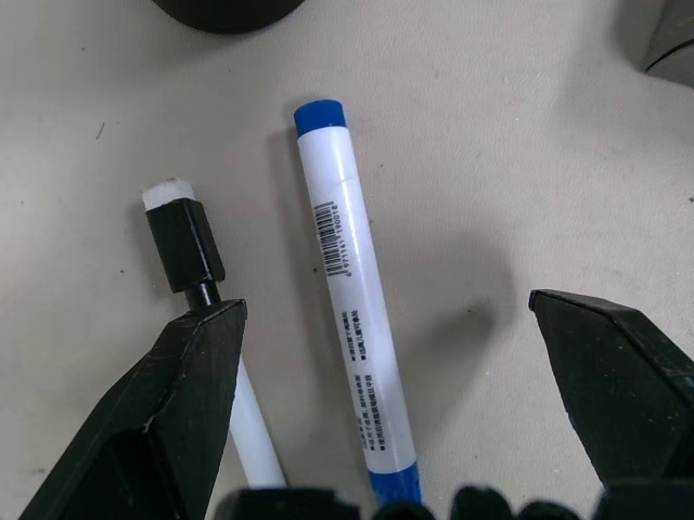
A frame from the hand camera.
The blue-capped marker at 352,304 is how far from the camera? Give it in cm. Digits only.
10.7
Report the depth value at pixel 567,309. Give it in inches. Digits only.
3.5
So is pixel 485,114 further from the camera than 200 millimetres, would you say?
No.
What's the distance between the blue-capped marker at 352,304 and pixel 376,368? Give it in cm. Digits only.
1.7
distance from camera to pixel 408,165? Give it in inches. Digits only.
4.6
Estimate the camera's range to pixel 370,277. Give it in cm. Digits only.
10.8
